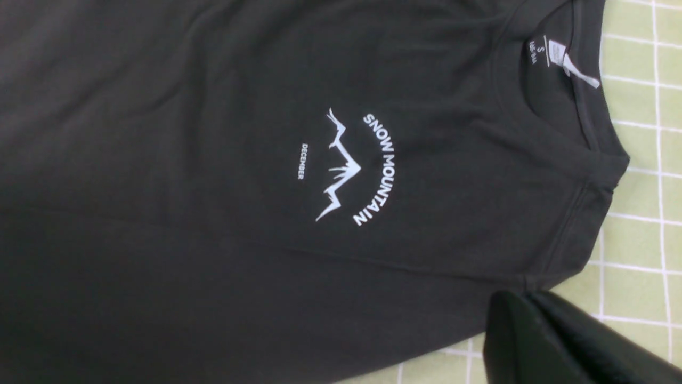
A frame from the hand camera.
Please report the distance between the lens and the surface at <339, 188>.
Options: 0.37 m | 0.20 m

0.37 m

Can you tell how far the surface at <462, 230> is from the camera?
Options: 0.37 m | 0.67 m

0.37 m

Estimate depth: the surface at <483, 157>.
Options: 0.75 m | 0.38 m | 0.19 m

0.38 m

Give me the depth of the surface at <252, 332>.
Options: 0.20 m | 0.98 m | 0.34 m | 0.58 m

0.34 m

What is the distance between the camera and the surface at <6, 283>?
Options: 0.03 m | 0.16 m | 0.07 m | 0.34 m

0.34 m

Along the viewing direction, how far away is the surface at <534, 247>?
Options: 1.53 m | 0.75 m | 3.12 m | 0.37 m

0.37 m

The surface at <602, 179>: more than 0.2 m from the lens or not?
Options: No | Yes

Yes

